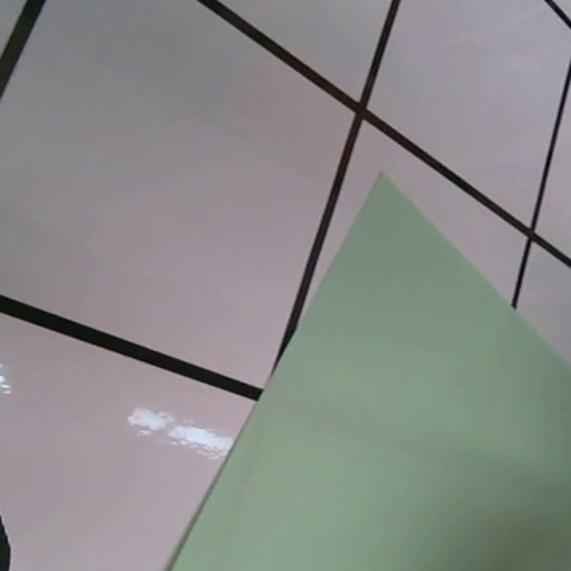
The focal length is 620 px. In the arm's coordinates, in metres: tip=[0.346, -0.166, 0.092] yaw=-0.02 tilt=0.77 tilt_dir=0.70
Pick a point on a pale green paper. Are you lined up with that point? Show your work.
Pale green paper: pixel (392, 526)
Going straight down, the gripper lands at: (113, 439)
Offset right in the image ≈ 0.099 m
Offset up in the image ≈ -0.042 m
Image right, in the arm's axes = (cos(yaw), sin(yaw)) = (cos(-0.02), sin(-0.02)) = (1.000, -0.020)
Image up, in the arm's axes = (-sin(yaw), cos(yaw)) = (0.020, 1.000)
Move = offset right × image right + offset up × image up = 0.099 × (1.000, -0.020) + (-0.042) × (0.020, 1.000) = (0.098, -0.044) m
Target = tip + move = (0.346, -0.166) + (0.098, -0.044) = (0.444, -0.210) m
Length of the move = √(0.098² + (-0.044)²) = 0.107 m
Lined up (within 0.02 m)? 0.107 ≥ 0.02, so no
